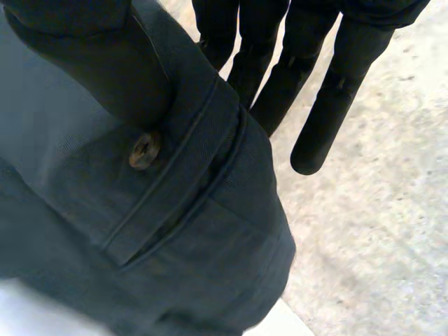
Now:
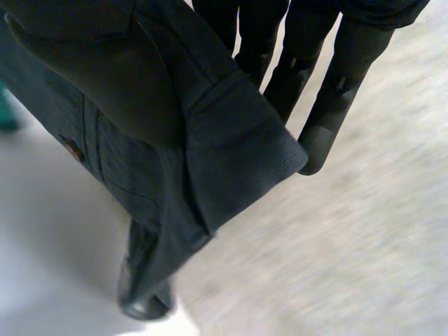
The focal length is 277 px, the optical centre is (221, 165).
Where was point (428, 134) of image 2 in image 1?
[423, 95]
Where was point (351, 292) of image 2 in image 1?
[374, 234]
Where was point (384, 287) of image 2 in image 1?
[400, 226]
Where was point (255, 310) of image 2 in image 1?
[304, 256]
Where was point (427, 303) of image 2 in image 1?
[436, 233]
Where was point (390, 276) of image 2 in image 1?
[404, 218]
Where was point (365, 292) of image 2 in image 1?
[385, 233]
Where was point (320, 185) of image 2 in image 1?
[337, 157]
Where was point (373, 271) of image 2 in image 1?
[389, 216]
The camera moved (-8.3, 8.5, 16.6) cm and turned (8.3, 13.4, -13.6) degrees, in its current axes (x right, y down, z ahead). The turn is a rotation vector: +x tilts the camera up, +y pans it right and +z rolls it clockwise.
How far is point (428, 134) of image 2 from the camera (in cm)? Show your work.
Same point in image 1: (423, 95)
Lens distortion: small
Without the rotation = (423, 95) rotated by (-8.3, -13.4, 13.6) degrees = (340, 178)
Shift in x = 340 − 428 = -88 px
Pixels from centre = 340 − 221 = 119 px
Depth = (focal length × move right − pixels from centre × move ahead) / shift = (277 × (-8.3) − 119 × 16.6) / (-88) = (-2299.1 − 1975.4) / (-88) = -4274.5 / (-88) = 48.6 cm
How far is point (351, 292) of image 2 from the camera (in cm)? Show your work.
Same point in image 1: (374, 234)
Lens distortion: small
Without the rotation = (374, 234) rotated by (-8.3, -13.4, 13.6) degrees = (280, 296)
Shift in x = 280 − 351 = -71 px
Pixels from centre = 280 − 221 = 59 px
Depth = (focal length × move right − pixels from centre × move ahead) / shift = (277 × (-8.3) − 59 × 16.6) / (-71) = (-2299.1 − 979.4) / (-71) = -3278.5 / (-71) = 46.2 cm
